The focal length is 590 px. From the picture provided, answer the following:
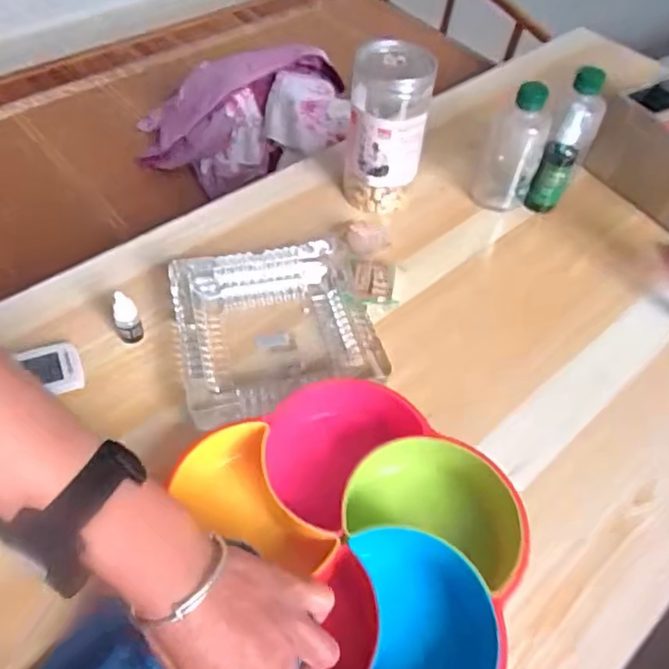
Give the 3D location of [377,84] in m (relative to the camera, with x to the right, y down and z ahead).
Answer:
(0.042, -0.246, 0.584)

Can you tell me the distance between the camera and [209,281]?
59.9 cm

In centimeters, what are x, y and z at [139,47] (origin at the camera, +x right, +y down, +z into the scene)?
(-51.7, -75.9, 157.3)

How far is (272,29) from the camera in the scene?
1.601 metres

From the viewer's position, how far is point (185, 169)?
1.260 metres

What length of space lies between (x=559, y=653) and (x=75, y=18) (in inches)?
90.66

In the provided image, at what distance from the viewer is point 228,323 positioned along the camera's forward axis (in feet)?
1.922

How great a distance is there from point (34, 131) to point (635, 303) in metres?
1.325

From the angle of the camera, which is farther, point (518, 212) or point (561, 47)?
point (561, 47)

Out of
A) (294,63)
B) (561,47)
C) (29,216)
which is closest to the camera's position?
(561,47)

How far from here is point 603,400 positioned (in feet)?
1.866

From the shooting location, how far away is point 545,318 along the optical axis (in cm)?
62.7

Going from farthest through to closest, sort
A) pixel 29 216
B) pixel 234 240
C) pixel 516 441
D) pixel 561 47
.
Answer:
1. pixel 29 216
2. pixel 561 47
3. pixel 234 240
4. pixel 516 441

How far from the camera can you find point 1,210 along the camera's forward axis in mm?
1341

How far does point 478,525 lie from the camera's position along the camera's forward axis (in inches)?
18.47

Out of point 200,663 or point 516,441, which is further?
point 516,441

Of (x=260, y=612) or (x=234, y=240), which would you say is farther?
(x=234, y=240)

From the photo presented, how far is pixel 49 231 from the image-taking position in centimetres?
136.0

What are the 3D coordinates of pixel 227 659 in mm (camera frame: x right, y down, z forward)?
(-57, 172, 314)

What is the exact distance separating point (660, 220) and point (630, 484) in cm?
34.7

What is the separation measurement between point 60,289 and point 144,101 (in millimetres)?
1020

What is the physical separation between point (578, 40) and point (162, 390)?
86.3 centimetres

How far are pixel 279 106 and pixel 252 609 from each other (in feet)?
3.352
